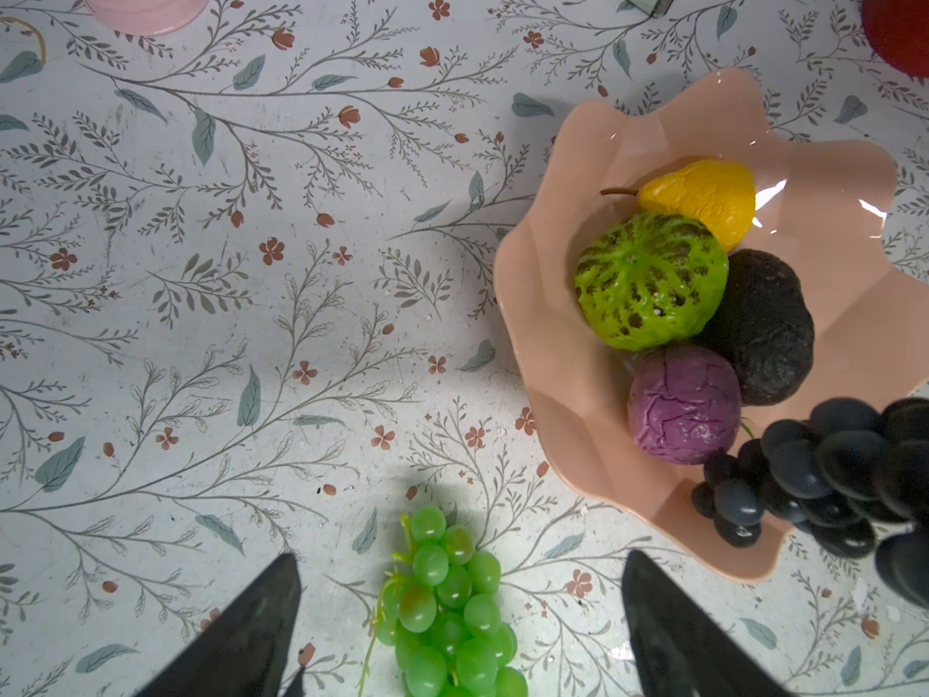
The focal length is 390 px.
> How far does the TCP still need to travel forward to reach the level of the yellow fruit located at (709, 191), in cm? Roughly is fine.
Roughly 17 cm ahead of the tips.
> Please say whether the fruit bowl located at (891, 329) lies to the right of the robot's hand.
Yes
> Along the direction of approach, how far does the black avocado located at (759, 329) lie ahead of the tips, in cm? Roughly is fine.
Around 13 cm forward.
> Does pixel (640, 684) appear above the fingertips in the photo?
No.
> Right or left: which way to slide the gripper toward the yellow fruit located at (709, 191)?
Should be right.
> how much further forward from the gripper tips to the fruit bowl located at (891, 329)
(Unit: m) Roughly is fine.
The fruit bowl located at (891, 329): 0.14 m.
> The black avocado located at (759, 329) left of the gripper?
No
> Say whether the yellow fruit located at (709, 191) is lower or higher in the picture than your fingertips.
The yellow fruit located at (709, 191) is higher in the picture.
